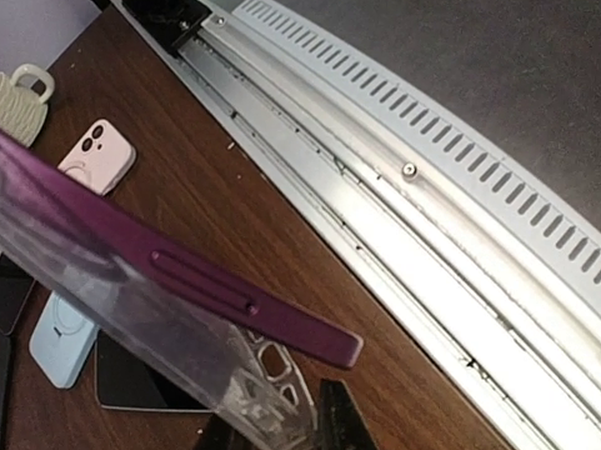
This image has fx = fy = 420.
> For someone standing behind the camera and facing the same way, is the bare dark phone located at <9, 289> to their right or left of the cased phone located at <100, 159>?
left
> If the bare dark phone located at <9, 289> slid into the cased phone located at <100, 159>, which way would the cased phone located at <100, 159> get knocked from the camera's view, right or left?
right
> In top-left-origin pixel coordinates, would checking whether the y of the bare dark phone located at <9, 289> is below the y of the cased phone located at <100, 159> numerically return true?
no
